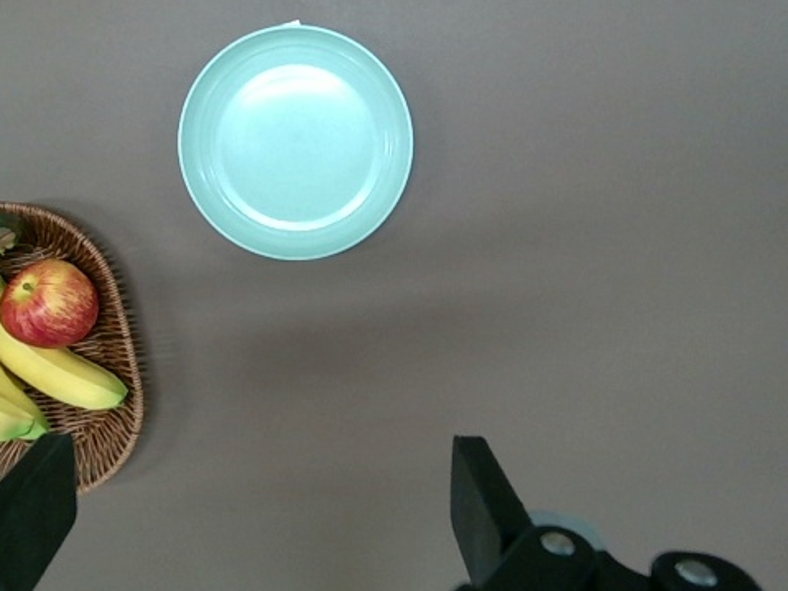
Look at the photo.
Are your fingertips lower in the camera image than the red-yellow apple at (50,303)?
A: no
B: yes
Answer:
B
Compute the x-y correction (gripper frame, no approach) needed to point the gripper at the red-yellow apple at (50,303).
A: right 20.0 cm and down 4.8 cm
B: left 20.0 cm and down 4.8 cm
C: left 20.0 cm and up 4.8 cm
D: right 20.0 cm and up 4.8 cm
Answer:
B
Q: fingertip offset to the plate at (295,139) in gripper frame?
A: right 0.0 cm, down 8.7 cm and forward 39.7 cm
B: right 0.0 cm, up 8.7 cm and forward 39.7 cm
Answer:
B
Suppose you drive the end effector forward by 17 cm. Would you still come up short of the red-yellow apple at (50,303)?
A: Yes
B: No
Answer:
A
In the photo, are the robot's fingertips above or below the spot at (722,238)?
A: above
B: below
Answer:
B
